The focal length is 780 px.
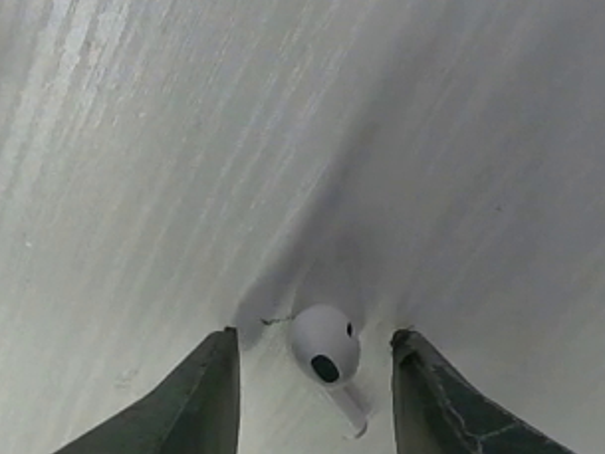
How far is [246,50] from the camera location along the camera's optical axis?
13.0cm

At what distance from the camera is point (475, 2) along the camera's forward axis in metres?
0.123

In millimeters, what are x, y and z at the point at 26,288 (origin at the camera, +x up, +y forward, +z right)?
(-12, 154, -55)

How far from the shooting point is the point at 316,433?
0.163 metres

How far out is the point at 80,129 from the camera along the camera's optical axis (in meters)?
0.139

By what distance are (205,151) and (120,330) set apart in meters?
0.043

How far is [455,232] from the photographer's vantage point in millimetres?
140

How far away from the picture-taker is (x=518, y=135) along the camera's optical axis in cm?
13.1

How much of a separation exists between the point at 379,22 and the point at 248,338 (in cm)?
6.6

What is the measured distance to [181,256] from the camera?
0.148 meters

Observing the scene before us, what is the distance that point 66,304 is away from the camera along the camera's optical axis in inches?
6.11

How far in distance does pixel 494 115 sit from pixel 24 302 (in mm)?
98

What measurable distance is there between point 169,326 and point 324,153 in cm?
4.8

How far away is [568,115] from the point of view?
12.9 centimetres

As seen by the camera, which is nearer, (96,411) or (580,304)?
(580,304)

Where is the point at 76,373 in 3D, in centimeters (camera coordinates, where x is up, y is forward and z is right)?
(-3.1, 16.2, -4.7)

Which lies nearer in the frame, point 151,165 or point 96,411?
point 151,165

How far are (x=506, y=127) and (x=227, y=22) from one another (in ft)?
0.163

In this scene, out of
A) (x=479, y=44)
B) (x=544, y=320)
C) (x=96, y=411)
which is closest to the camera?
(x=479, y=44)

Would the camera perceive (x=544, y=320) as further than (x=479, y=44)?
Yes

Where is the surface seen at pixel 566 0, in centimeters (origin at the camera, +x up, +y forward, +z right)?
(3.5, 12.1, 4.1)

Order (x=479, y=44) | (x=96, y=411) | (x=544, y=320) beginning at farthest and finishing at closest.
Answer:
1. (x=96, y=411)
2. (x=544, y=320)
3. (x=479, y=44)

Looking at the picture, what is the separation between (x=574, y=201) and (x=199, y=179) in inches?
2.63
